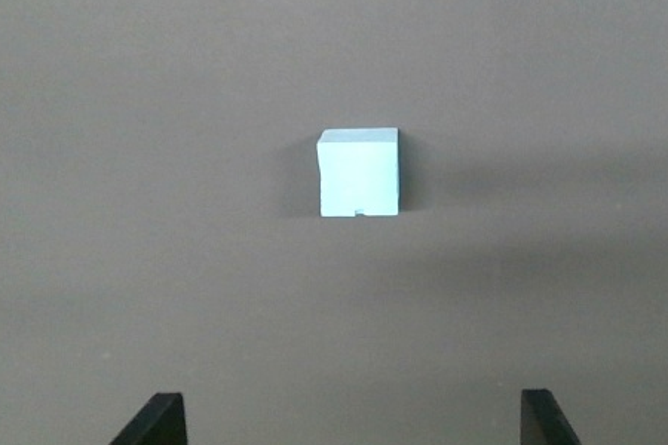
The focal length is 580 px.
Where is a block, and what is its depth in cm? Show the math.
Location: (359, 168)
Opposite edges: (321, 172), (398, 172)
Apparent size = 398 - 321 = 77 px
Actual size ≈ 5.9 cm
Distance from the camera = focal length × actual size / apparent size = 580 × 5.9 / 77 = 44.4 cm
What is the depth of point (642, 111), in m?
0.49
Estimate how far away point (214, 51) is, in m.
0.47
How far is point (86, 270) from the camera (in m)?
0.53
